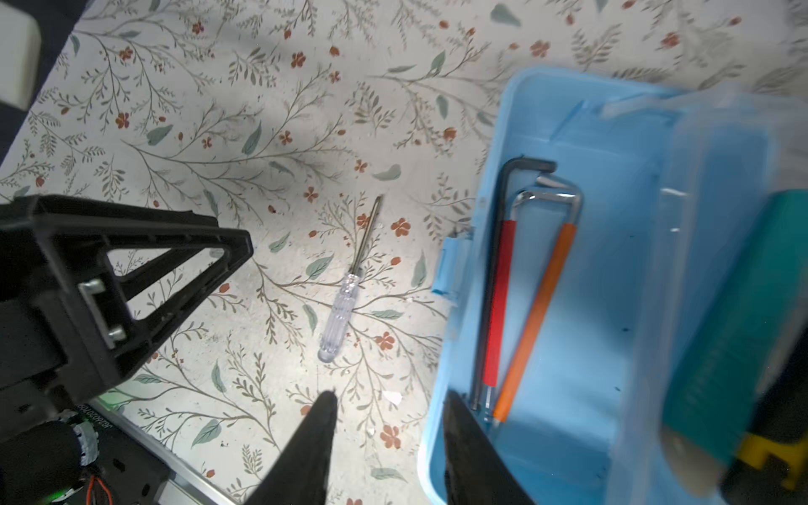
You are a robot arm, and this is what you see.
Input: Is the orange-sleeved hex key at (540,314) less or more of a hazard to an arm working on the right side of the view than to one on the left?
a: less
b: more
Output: b
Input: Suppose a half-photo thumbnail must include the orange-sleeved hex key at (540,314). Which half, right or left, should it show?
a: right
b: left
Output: a
